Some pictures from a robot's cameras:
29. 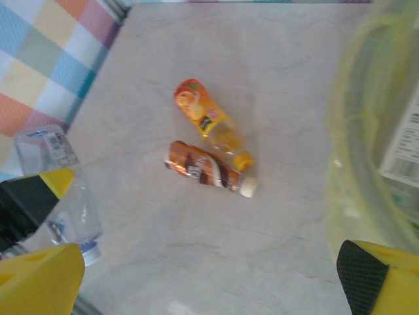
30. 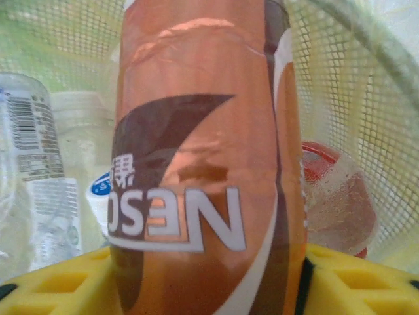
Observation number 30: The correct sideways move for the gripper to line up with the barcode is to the left.
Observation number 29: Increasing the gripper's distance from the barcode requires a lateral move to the left.
